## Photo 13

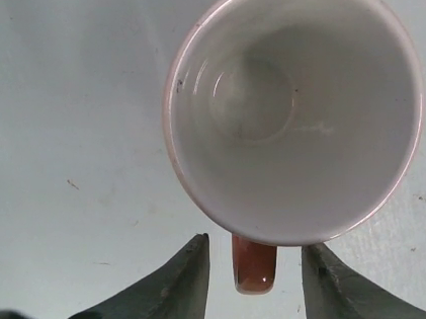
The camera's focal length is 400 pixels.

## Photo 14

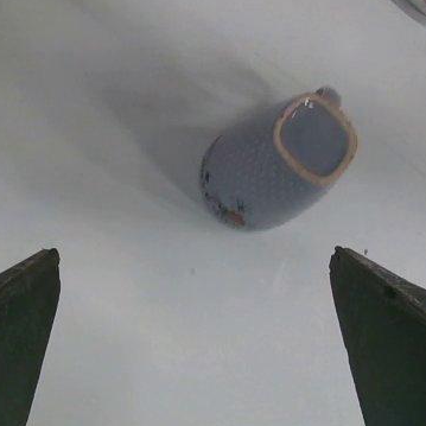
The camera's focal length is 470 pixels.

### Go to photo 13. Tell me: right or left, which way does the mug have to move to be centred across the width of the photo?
left

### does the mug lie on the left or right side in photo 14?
right

